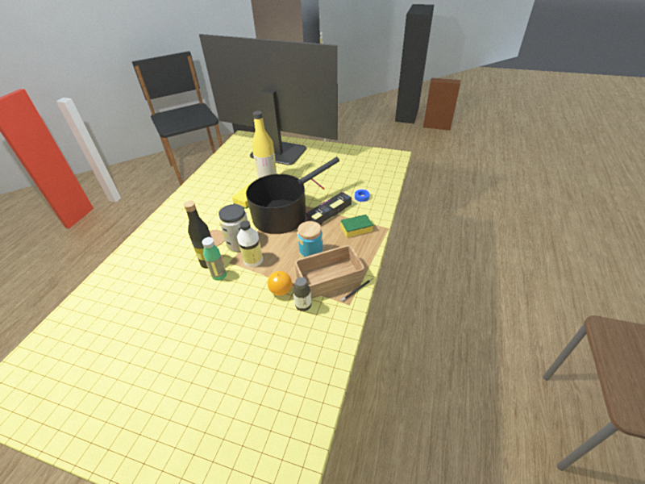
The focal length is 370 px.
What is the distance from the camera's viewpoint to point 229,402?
2.750ft

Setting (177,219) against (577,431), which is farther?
(577,431)

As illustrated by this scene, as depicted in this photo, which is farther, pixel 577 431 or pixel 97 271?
pixel 577 431

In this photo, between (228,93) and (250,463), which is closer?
(250,463)

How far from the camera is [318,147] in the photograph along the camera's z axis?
1677 mm

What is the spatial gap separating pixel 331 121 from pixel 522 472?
5.116ft

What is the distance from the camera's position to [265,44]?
134.4cm

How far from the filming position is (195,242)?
3.501 ft

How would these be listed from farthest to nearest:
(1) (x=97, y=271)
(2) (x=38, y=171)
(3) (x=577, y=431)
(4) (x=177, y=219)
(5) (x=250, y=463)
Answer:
(2) (x=38, y=171) > (3) (x=577, y=431) > (4) (x=177, y=219) > (1) (x=97, y=271) > (5) (x=250, y=463)

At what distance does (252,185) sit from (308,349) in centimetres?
62.4

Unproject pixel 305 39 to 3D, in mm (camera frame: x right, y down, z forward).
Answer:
(-95, -1117, 2029)

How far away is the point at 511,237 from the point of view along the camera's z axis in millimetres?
2404

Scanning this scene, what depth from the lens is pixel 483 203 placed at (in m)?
2.673

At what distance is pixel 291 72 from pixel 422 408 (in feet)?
4.918

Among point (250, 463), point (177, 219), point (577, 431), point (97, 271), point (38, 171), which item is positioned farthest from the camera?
point (38, 171)

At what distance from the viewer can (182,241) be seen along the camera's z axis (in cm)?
124.0

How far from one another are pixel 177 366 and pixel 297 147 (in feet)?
3.550

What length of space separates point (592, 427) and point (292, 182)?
160.7cm

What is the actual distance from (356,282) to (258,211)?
1.303 feet

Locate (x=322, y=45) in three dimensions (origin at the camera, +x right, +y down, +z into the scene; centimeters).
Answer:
(-0.1, -67.7, 127.0)

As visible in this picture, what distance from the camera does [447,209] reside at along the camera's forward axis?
2639 millimetres

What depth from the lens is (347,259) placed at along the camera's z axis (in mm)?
1150

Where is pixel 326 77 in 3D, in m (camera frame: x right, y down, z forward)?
(0.013, -0.598, 1.337)
